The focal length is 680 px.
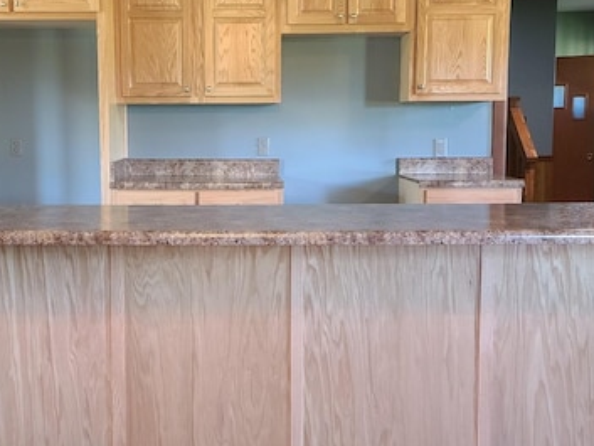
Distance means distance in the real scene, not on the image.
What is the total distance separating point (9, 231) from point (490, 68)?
3.06 metres

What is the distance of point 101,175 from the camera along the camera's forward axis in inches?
152

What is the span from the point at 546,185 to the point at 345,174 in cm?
403

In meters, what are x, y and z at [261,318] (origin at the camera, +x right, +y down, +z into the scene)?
(-0.11, 0.29, 2.07)

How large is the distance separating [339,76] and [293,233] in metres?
2.70

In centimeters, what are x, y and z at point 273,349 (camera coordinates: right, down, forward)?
(-7, 38, 209)

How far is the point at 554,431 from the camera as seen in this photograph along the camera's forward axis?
217 centimetres

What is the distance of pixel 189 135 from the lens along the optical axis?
14.0 ft

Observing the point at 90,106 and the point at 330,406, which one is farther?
the point at 90,106

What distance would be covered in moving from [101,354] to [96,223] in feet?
1.37

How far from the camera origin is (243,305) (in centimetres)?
206

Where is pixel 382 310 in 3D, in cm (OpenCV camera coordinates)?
(25, 26, 210)

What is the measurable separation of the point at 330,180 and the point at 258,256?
239cm

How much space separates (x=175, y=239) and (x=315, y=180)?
264 cm

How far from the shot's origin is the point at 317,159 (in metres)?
4.37

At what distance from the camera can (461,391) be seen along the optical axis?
214cm

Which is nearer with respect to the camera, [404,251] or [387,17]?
[404,251]

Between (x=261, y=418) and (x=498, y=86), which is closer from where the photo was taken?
(x=261, y=418)

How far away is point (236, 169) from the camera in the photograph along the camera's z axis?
430cm

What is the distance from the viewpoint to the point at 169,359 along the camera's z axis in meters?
2.07

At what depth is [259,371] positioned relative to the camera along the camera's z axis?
2.09 meters
